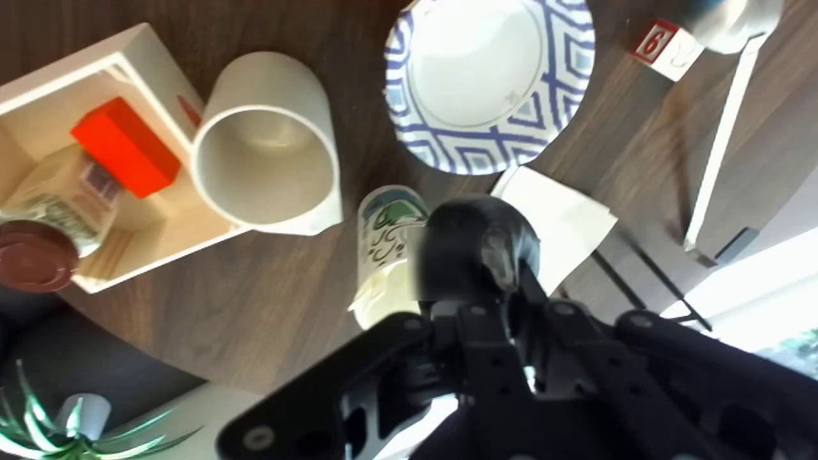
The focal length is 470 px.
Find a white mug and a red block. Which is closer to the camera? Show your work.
White mug: pixel (265, 154), depth ≈ 33.8 cm
Red block: pixel (112, 133), depth ≈ 29.8 cm
Compare the depths: 29.8 < 33.8
Closer to the camera: red block
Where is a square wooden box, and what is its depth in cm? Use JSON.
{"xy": [166, 225], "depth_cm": 36.5}
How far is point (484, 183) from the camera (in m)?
0.421
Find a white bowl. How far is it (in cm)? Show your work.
Pixel: (489, 58)
Edges: (386, 87), (586, 87)
Size in the image = 586 − 386 = 200 px
True size ≈ 14.1 cm
Depth = focal length × true size ÷ size in the image = 470 × 14.1 ÷ 200 = 33.1 cm
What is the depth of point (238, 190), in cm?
29.2
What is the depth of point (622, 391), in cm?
8.8
